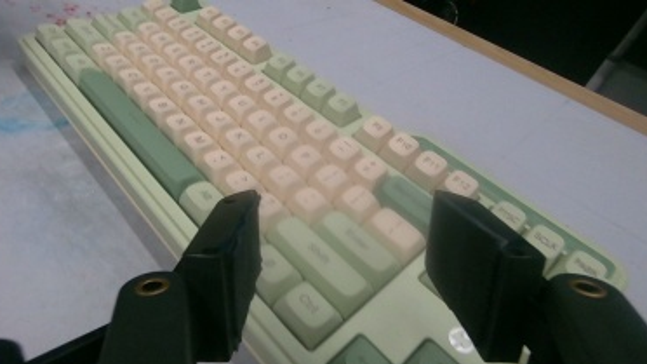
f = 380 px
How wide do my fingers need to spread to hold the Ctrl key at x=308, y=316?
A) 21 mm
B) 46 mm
A) 21 mm
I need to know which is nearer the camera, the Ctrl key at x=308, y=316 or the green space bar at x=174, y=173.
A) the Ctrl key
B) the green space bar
A) the Ctrl key
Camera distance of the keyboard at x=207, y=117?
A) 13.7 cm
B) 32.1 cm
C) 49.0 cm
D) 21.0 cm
D) 21.0 cm
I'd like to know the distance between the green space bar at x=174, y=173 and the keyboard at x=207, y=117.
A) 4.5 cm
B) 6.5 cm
A) 4.5 cm
